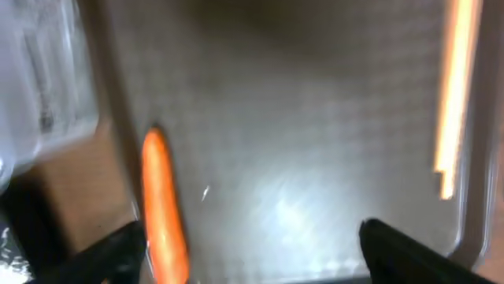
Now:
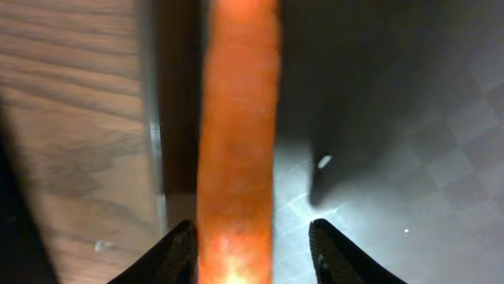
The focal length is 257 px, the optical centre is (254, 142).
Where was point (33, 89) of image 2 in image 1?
[79, 190]
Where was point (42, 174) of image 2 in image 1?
[84, 231]
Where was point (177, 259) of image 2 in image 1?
on the gripper
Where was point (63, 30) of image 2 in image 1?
[92, 163]
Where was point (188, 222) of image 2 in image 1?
on the gripper
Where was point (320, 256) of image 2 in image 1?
on the gripper
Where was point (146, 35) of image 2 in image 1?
[126, 158]
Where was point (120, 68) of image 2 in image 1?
[117, 172]
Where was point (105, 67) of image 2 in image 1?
[111, 173]
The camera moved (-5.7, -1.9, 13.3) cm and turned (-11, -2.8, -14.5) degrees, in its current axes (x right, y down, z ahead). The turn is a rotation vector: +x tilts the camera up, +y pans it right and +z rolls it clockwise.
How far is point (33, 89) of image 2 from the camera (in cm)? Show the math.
Match in image 1: (79, 190)
Lens distortion: small
With the camera's turn undone = (79, 190) rotated by (11, 2.8, 14.5) degrees = (97, 98)
Parallax in x = 97 - 33 = 64 px
Pixels from centre = 97 - 254 = -157 px
Depth = (focal length · move right - pixels from centre · move ahead) / parallax = (257 · (-5.7) - (-157) · 13.3) / 64 = (-1464.9 - (-2088.1)) / 64 = 623.2 / 64 = 9.7 cm
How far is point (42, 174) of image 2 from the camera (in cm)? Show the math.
Match in image 1: (84, 231)
Lens distortion: small
With the camera's turn undone = (84, 231) rotated by (11, 2.8, 14.5) degrees = (96, 137)
Parallax in x = 96 - 42 = 54 px
Pixels from centre = 96 - 254 = -158 px
Depth = (focal length · move right - pixels from centre · move ahead) / parallax = (257 · (-5.7) - (-158) · 13.3) / 54 = (-1464.9 - (-2101.4)) / 54 = 636.5 / 54 = 11.8 cm
